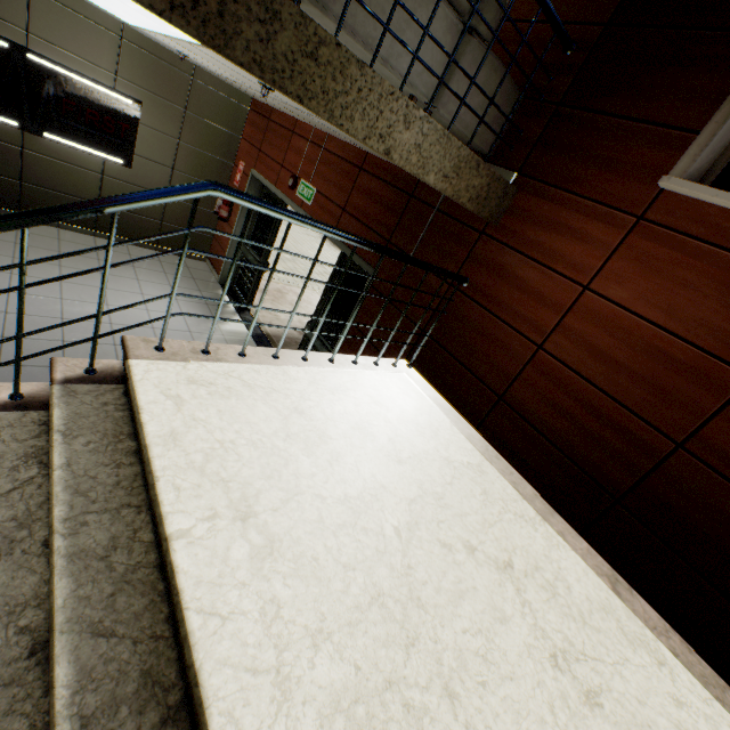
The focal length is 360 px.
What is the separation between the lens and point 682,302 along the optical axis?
7.03ft

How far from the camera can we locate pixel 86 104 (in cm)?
559

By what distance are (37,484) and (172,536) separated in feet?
2.55

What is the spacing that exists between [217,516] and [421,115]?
91.0 inches

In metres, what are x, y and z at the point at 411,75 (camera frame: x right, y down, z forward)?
(0.29, -1.80, 2.27)

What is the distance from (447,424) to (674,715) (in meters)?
1.84

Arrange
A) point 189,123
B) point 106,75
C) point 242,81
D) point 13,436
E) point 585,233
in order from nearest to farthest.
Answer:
point 13,436
point 585,233
point 242,81
point 106,75
point 189,123

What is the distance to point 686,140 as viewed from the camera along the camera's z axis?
7.11ft

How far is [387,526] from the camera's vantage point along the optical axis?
5.82 ft

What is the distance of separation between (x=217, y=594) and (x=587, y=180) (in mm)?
3182

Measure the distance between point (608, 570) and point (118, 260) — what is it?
775 centimetres

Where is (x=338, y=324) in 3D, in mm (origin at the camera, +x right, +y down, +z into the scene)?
(-363, -549, 4945)

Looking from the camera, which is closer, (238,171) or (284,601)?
(284,601)

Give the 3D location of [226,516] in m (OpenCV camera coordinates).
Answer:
(-0.55, 0.60, 1.44)

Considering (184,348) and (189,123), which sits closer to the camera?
(184,348)

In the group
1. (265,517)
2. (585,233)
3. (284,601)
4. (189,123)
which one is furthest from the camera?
(189,123)

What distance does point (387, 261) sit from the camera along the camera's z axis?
13.0 feet

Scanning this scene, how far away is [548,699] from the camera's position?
142 cm

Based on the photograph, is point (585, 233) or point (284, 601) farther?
point (585, 233)

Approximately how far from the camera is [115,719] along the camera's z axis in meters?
1.00

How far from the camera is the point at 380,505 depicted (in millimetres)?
1866

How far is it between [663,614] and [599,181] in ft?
8.98

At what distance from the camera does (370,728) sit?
1094mm
